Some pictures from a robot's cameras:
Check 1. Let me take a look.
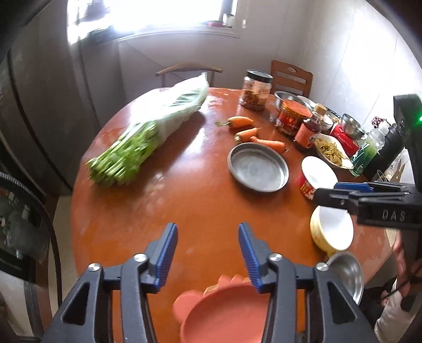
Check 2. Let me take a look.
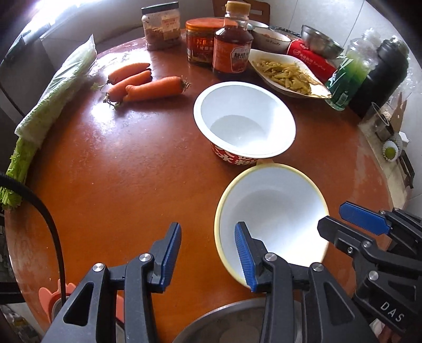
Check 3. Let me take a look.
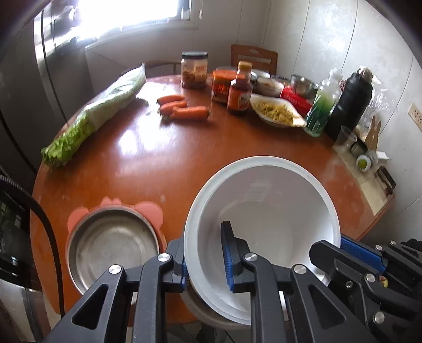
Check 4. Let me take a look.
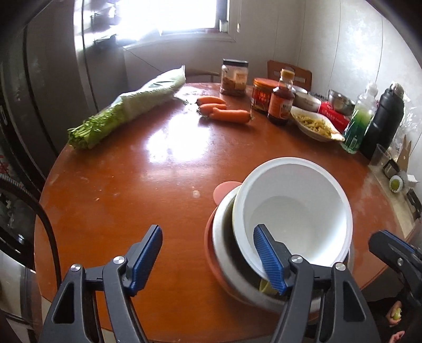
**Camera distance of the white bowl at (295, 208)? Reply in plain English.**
Approximately 142 millimeters.

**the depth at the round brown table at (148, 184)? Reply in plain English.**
Roughly 240 millimeters from the viewpoint.

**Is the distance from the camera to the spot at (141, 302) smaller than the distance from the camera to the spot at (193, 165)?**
Yes.

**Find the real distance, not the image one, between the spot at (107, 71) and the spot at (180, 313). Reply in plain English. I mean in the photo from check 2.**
485 millimeters

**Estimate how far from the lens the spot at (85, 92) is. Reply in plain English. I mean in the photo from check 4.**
562 millimeters, roughly.

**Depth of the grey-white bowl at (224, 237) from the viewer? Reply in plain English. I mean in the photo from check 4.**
I'd say 117 millimeters.

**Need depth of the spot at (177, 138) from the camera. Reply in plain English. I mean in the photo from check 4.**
Somewhere near 325 millimeters.

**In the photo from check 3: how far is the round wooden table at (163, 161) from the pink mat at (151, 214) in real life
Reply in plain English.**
132 millimeters or so.

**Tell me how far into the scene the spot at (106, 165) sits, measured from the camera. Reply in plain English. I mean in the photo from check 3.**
Maybe 290 millimeters.

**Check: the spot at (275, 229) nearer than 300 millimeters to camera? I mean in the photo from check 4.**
Yes.

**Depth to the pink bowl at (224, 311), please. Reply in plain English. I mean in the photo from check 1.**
Around 177 millimeters.

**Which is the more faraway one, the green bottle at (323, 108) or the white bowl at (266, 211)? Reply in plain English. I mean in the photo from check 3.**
It's the green bottle.

